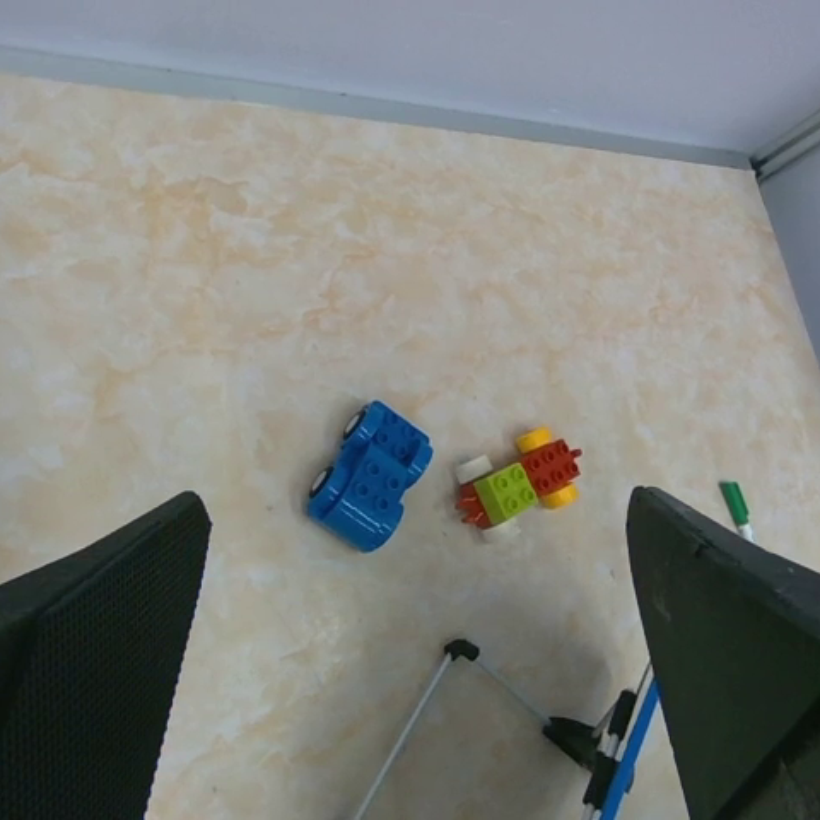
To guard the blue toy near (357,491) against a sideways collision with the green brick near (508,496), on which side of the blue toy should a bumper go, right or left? Right
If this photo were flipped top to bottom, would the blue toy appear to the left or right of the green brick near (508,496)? Left
